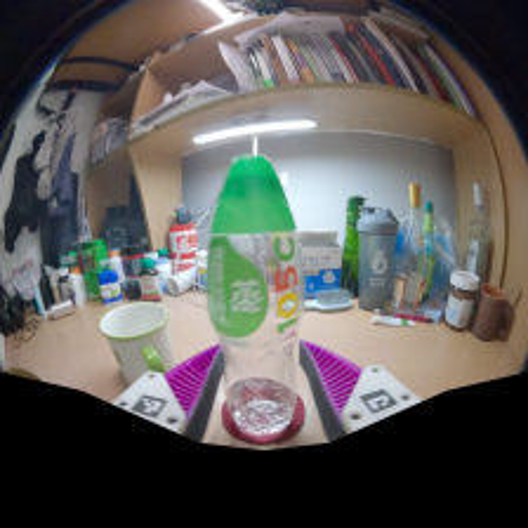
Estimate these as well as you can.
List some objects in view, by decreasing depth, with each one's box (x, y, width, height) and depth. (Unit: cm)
green glass bottle: [342, 196, 23, 101], 48.0 cm
blue and white box: [297, 231, 45, 68], 45.0 cm
gray shaker bottle: [358, 207, 40, 104], 35.3 cm
white and green mug: [99, 302, 78, 82], 24.8 cm
red round coaster: [222, 396, 82, 50], 16.2 cm

